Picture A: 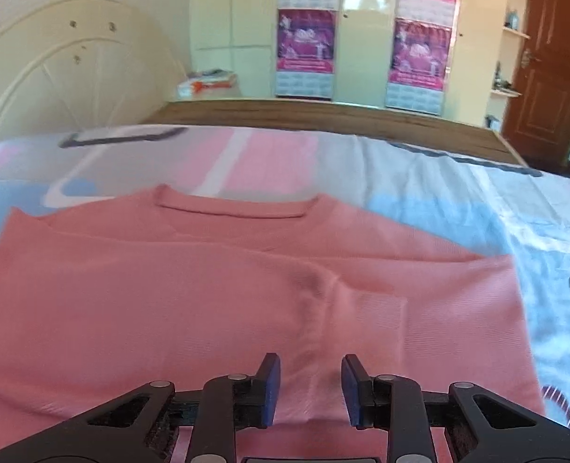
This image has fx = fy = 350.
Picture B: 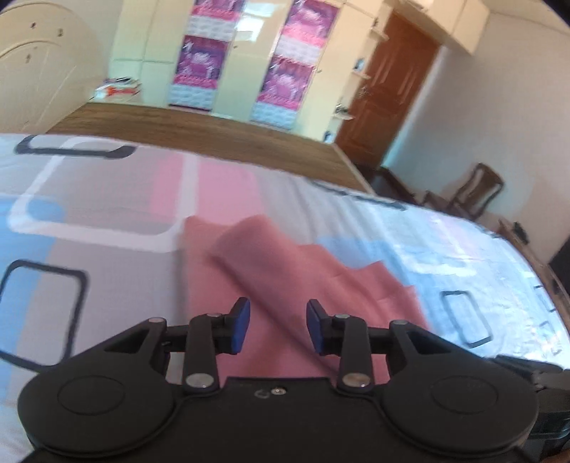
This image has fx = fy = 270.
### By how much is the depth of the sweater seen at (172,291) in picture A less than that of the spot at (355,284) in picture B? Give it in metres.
0.05

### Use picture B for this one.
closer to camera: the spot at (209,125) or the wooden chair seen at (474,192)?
spot at (209,125)

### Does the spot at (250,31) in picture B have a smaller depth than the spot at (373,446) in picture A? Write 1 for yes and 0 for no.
0

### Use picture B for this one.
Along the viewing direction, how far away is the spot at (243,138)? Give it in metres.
1.52

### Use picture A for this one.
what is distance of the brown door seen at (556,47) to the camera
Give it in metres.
1.98

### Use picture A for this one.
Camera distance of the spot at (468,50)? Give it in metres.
1.90

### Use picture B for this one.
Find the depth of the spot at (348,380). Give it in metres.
0.06

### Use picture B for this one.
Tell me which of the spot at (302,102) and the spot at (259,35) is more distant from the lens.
spot at (302,102)

